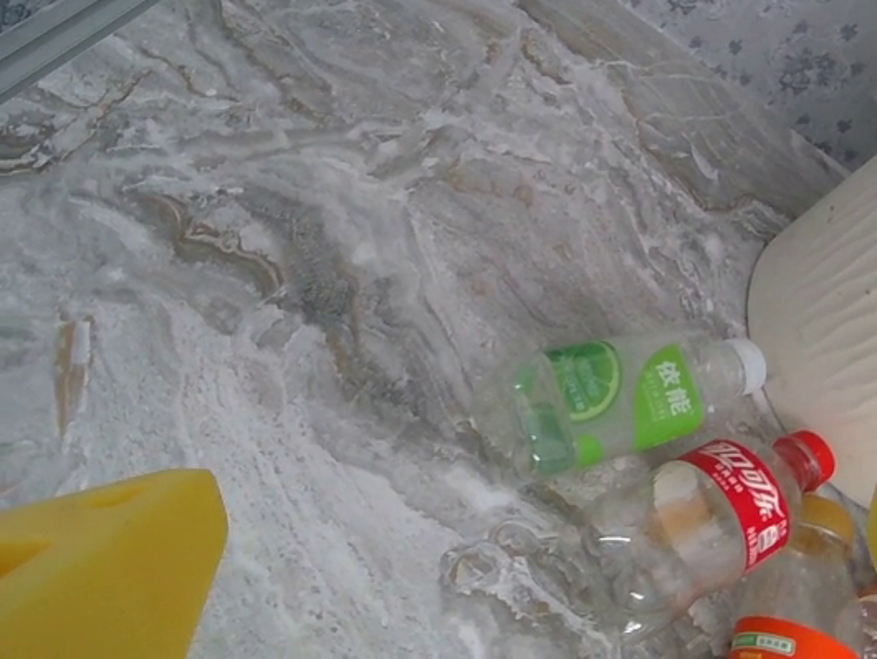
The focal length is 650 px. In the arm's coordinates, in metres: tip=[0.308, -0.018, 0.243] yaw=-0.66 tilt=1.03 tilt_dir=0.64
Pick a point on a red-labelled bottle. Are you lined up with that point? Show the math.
Red-labelled bottle: at (727, 502)
Spot straight below the gripper: (330, 591)
Error right in the picture ≈ 0.165 m
Error up in the picture ≈ 0.039 m
Picture right, in the arm's axes = (cos(yaw), sin(yaw)) = (cos(-0.66), sin(-0.66)) = (0.790, -0.613)
Picture up, in the arm's axes = (-sin(yaw), cos(yaw)) = (0.613, 0.790)
Move = error right × picture right + error up × picture up = 0.165 × (0.790, -0.613) + 0.039 × (0.613, 0.790) = (0.154, -0.070) m
New position = tip + move = (0.308, -0.018) + (0.154, -0.070) = (0.462, -0.088) m
Distance to move = √(0.154² + (-0.070)²) = 0.169 m
Lined up (within 0.02 m)? 0.169 ≥ 0.02, so no
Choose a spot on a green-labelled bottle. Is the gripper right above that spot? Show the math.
Green-labelled bottle: at (619, 398)
Spot straight below the gripper: (330, 591)
Error right in the picture ≈ 0.111 m
Error up in the picture ≈ 0.082 m
Picture right, in the arm's axes = (cos(yaw), sin(yaw)) = (cos(-0.66), sin(-0.66)) = (0.790, -0.613)
Picture up, in the arm's axes = (-sin(yaw), cos(yaw)) = (0.613, 0.790)
Move = error right × picture right + error up × picture up = 0.111 × (0.790, -0.613) + 0.082 × (0.613, 0.790) = (0.138, -0.003) m
New position = tip + move = (0.308, -0.018) + (0.138, -0.003) = (0.446, -0.021) m
Distance to move = √(0.138² + (-0.003)²) = 0.138 m
Lined up (within 0.02 m)? 0.138 ≥ 0.02, so no
